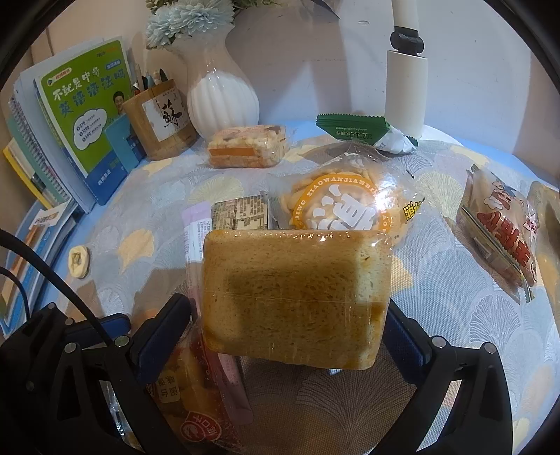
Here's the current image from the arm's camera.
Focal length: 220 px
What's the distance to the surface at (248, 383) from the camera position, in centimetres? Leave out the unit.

8.9

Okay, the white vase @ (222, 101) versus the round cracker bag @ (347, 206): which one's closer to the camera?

round cracker bag

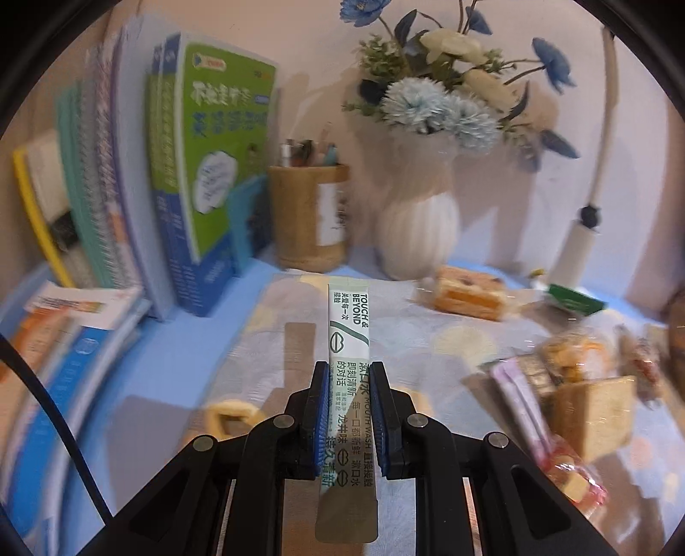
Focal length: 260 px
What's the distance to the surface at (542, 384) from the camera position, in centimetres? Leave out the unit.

15.0

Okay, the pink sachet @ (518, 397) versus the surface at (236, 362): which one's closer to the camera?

pink sachet @ (518, 397)

